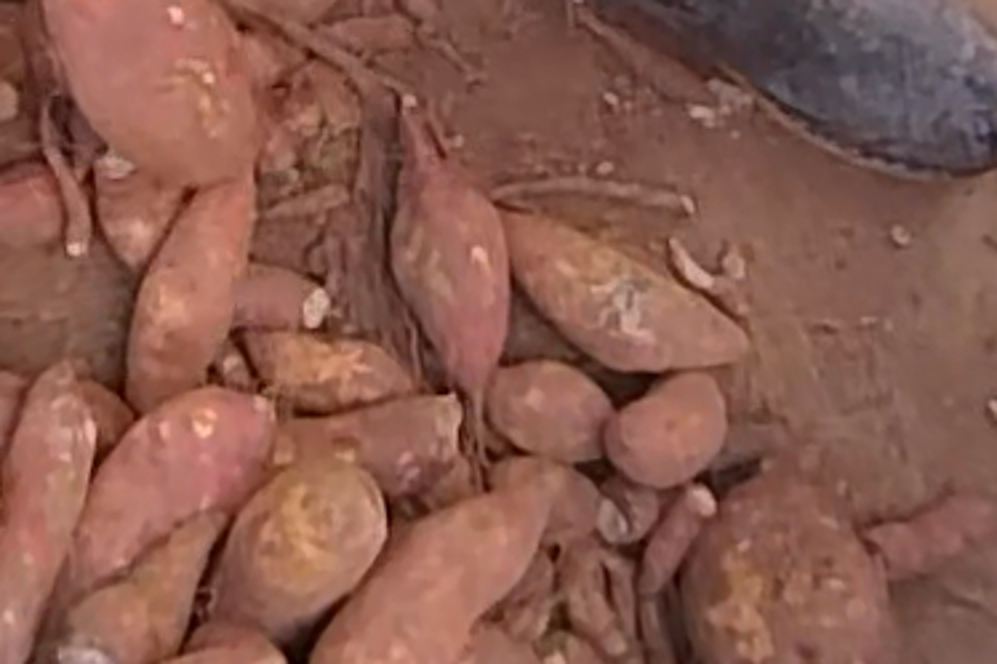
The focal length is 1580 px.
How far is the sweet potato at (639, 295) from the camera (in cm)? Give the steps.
Opposite edges: (503, 214), (741, 361)
Physical size ≈ 12.0 cm
Apparent size = √((741 - 503)² + (361 - 214)²) = 280 px
Distance from the camera = focal length × physical size / apparent size = 1580 × 12.0 / 280 = 67.7 cm
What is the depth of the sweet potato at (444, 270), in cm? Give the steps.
Opposite edges: (405, 101), (478, 442)
Physical size ≈ 14.8 cm
Apparent size = √((478 - 405)² + (442 - 101)²) = 349 px
Distance from the camera = focal length × physical size / apparent size = 1580 × 14.8 / 349 = 67.0 cm
